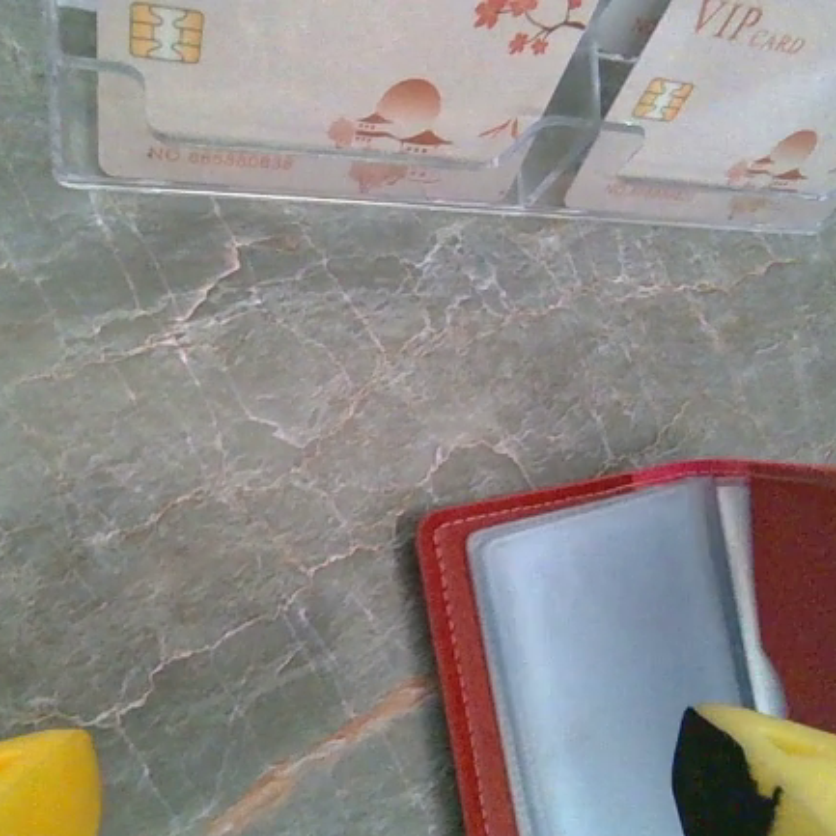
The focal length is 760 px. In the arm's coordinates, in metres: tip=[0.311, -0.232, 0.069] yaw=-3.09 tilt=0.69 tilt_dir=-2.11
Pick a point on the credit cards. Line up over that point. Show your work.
Credit cards: pixel (327, 87)
Going straight down, the gripper lands at: (265, 675)
Offset right in the image ≈ 0.006 m
Offset up in the image ≈ 0.107 m
Image right, in the arm's axes = (cos(yaw), sin(yaw)) = (cos(-3.09), sin(-3.09)) = (-0.999, -0.052)
Image up, in the arm's axes = (-sin(yaw), cos(yaw)) = (0.052, -0.999)
Move = offset right × image right + offset up × image up = 0.006 × (-0.999, -0.052) + 0.107 × (0.052, -0.999) = (0.000, -0.107) m
Goal = tip + move = (0.311, -0.232) + (0.000, -0.107) = (0.311, -0.339) m
Distance to move = √(0.000² + (-0.107)²) = 0.107 m
Lined up before the move (within 0.02 m)? 0.107 ≥ 0.02, so no
